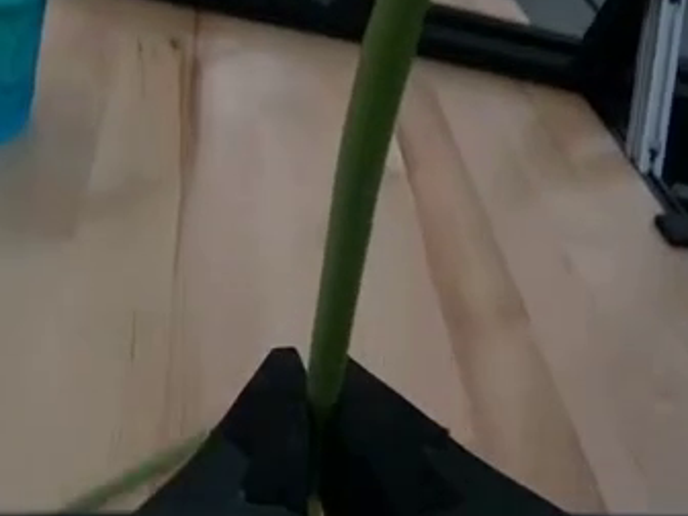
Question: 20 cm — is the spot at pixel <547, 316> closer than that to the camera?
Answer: no

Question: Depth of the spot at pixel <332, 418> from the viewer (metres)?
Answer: 0.085 m

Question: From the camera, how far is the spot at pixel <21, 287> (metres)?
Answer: 0.264 m

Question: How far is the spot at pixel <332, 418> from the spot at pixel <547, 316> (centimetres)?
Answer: 29.9 cm

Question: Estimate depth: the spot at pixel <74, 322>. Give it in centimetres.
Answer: 26.1 cm

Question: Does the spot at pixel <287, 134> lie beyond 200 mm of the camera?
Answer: yes

